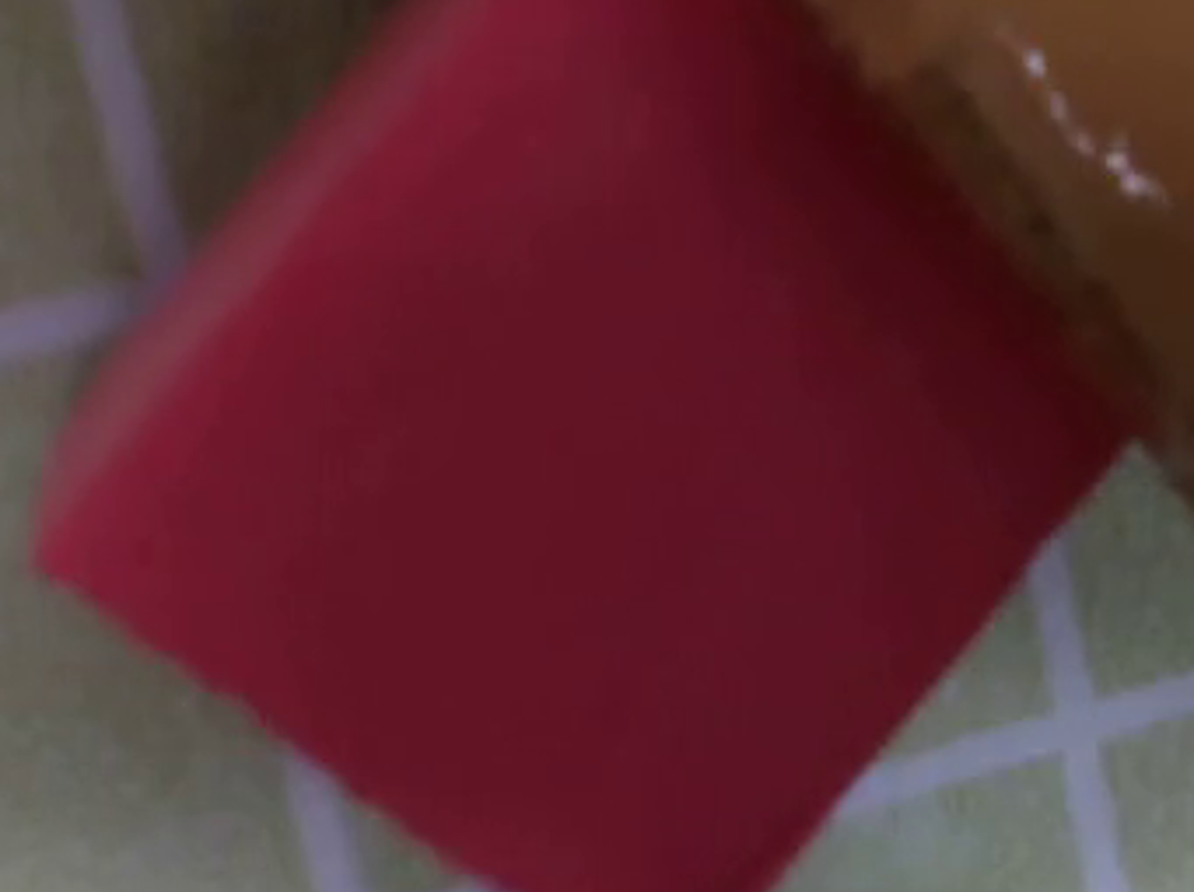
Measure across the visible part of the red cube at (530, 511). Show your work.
True span: about 3.6 cm
Edge pixels: (322, 768), (867, 97)
Apparent span = sqrt((867 - 322)^2 + (768 - 97)^2) = 864 px
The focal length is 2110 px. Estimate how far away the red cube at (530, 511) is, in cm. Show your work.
Distance = focal length * true span / apparent span = 2110 * 3.6 / 864 = 8.8 cm
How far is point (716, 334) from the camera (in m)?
0.088
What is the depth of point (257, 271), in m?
0.085
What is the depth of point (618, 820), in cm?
9.2
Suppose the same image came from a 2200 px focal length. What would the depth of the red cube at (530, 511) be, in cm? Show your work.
Distance = focal length * true span / apparent span = 2200 * 3.6 / 864 = 9.2 cm
